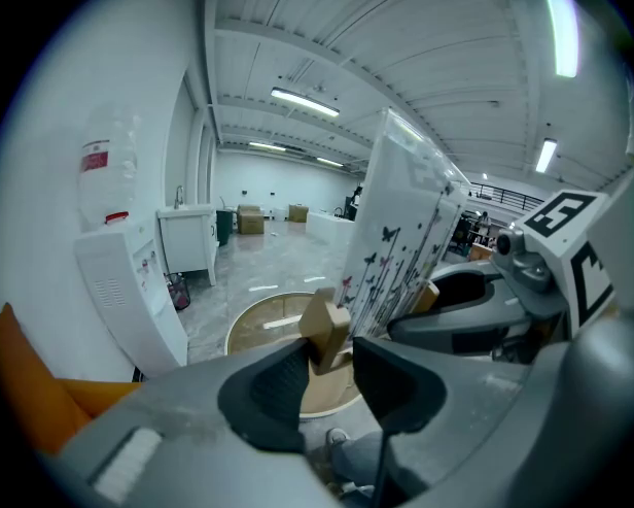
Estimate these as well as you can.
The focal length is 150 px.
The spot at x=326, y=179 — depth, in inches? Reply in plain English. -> Looking through the camera, the spot at x=326, y=179 is about 226.1 in away.
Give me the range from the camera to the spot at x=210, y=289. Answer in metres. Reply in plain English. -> The distance between the lens and the spot at x=210, y=289 is 1.405 m.
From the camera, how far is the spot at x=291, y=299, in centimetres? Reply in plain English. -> The spot at x=291, y=299 lies at roughly 80.9 cm from the camera.
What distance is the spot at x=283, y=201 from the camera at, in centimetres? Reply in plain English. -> From the viewpoint of this photo, the spot at x=283, y=201 is 568.1 cm away.
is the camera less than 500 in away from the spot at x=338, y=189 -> yes
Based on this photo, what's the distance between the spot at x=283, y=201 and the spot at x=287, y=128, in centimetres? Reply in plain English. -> A string stretched from the spot at x=283, y=201 to the spot at x=287, y=128 would measure 261.5 cm.
